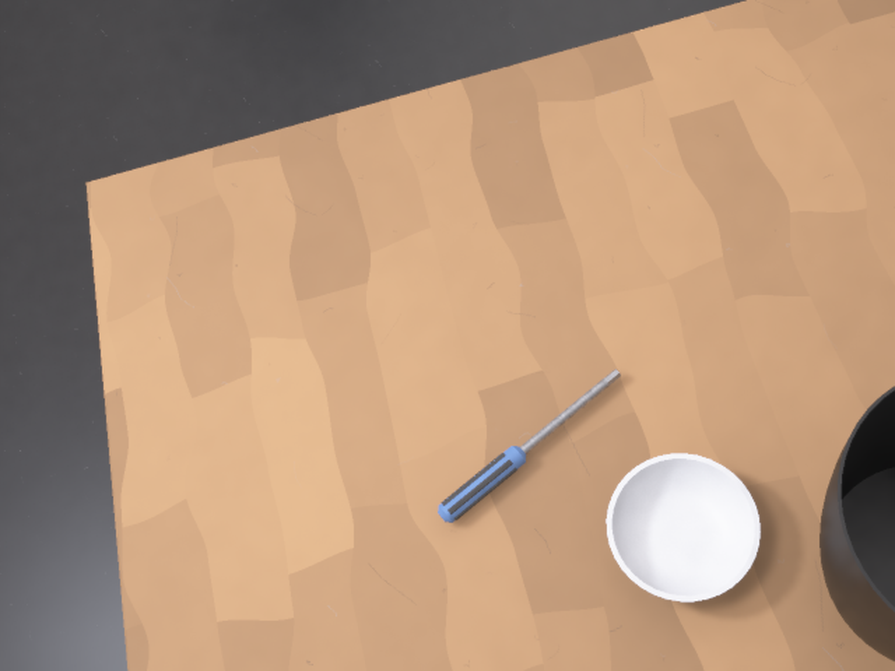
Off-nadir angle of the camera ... 26°
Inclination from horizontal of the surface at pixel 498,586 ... 0°
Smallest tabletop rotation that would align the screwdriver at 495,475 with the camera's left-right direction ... 38°
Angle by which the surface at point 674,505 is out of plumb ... 89°
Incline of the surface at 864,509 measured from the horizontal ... 0°
